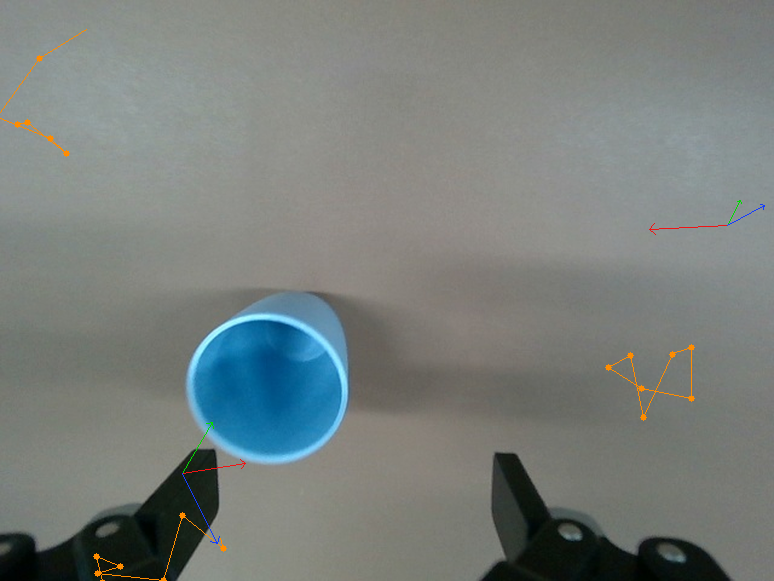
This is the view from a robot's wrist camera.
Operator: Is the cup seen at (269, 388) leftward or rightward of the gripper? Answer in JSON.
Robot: {"result": "left"}
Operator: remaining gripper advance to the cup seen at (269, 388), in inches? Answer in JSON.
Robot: {"result_in": 5.1}
